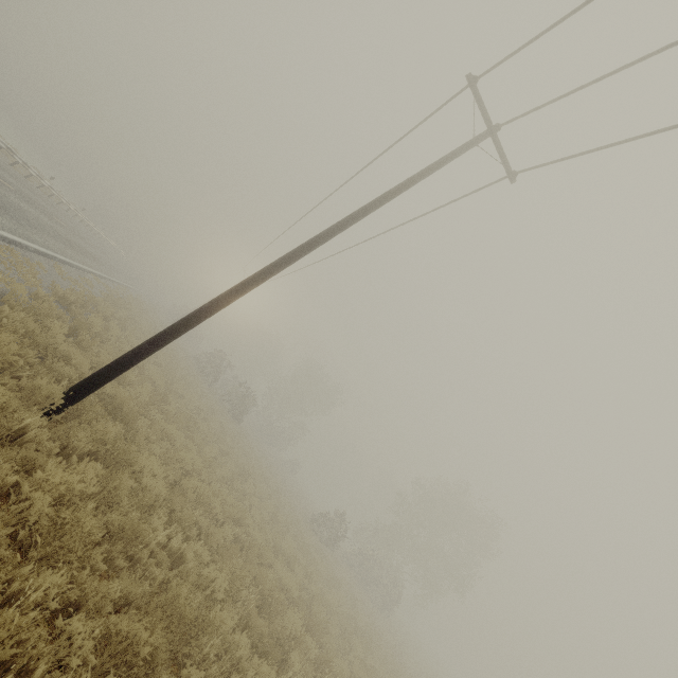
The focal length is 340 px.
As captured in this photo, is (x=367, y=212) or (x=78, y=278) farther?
(x=78, y=278)

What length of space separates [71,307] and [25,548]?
950 centimetres

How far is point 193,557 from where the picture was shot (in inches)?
264

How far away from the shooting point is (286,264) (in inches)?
280

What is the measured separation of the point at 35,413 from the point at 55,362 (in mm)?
2026

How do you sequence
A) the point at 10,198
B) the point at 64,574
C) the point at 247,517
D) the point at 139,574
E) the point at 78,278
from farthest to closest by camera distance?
the point at 78,278, the point at 10,198, the point at 247,517, the point at 139,574, the point at 64,574

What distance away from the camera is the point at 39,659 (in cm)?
319

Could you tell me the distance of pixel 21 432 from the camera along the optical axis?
16.4 feet

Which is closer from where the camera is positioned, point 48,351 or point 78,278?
point 48,351

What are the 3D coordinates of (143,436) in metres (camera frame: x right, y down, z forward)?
(-4.68, 2.35, 8.12)

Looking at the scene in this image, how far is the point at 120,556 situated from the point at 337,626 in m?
11.8

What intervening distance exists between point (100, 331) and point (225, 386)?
3077 cm

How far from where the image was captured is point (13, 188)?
49.9 feet

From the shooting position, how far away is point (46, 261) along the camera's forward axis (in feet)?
41.7

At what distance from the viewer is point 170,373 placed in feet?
58.2

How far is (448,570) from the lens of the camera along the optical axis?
103ft

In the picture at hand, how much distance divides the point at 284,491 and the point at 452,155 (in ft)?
87.2

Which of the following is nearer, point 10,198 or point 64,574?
point 64,574

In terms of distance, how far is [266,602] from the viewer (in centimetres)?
821

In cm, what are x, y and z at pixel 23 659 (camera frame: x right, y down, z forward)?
(-263, 268, 283)

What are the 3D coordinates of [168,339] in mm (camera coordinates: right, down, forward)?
(-3168, 10, 6316)

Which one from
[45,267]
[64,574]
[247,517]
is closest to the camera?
[64,574]
